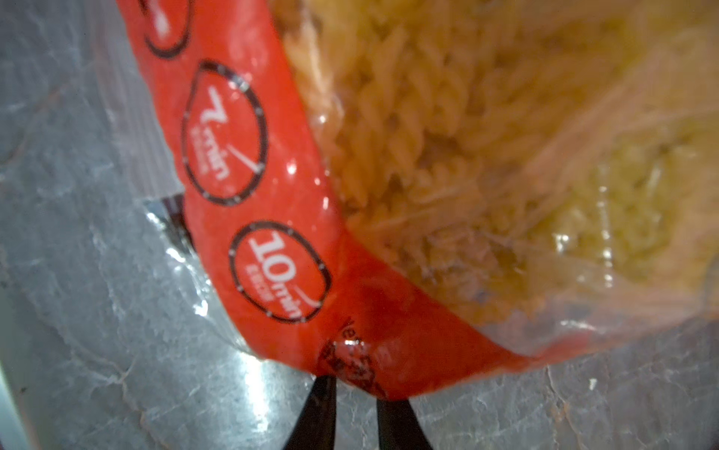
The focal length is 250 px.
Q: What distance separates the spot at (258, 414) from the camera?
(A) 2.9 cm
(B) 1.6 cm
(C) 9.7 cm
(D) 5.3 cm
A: (C)
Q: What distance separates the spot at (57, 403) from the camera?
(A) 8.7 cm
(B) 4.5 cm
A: (A)
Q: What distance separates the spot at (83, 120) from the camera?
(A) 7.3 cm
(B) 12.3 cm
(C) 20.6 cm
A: (A)
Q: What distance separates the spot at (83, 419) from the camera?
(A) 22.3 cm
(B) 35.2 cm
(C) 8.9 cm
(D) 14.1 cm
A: (C)
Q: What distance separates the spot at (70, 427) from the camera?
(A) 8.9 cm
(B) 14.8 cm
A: (A)
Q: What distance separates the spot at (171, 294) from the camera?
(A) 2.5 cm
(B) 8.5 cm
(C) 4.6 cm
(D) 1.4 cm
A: (B)
